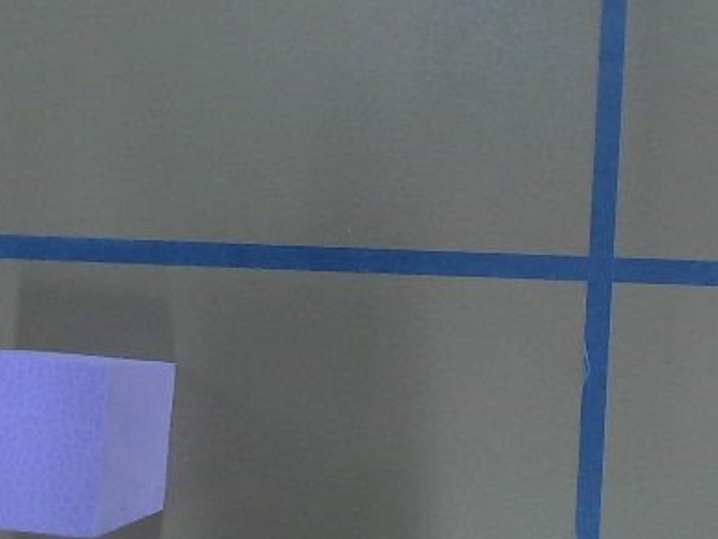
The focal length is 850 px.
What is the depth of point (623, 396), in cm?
34.2
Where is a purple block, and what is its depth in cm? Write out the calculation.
Position in the image: (50, 439)
Endpoints: (43, 532), (58, 355)
Span in pixels = √((58 - 43)² + (532 - 355)²) = 178 px
Real span ≈ 6.1 cm
Depth = focal length × real span / span in pixels = 850 × 6.1 / 178 = 29.1 cm
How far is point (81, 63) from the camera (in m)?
0.349
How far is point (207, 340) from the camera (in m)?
0.349
